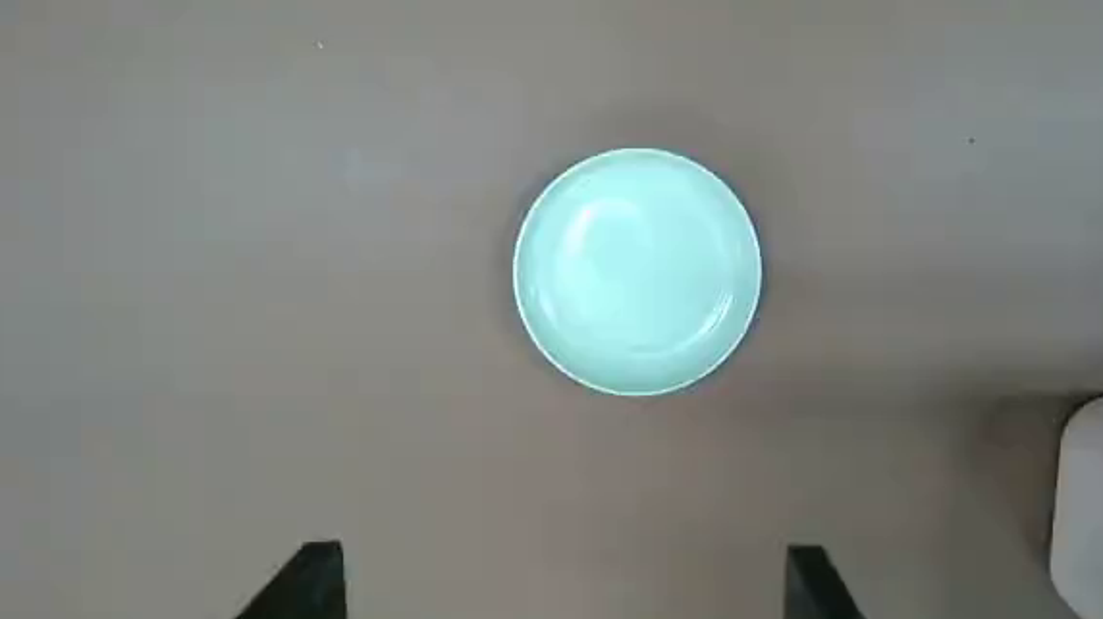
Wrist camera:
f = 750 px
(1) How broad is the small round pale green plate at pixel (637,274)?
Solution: Around 8in, I'd say.
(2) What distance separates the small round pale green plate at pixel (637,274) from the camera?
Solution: Its depth is about 24in.
